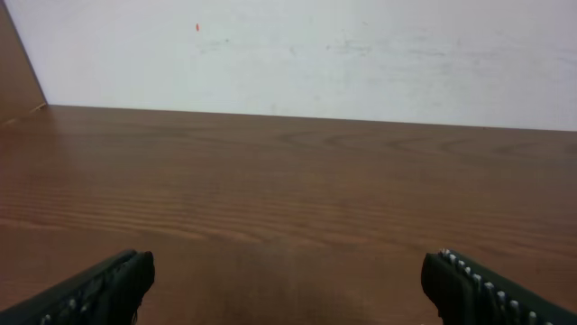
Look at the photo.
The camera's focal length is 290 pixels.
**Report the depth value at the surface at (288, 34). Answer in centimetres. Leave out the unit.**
53.5

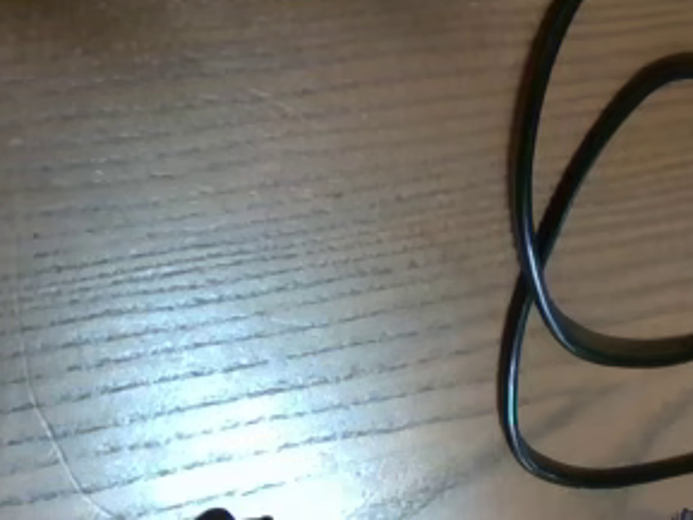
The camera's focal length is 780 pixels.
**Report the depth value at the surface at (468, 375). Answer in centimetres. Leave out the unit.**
21.0

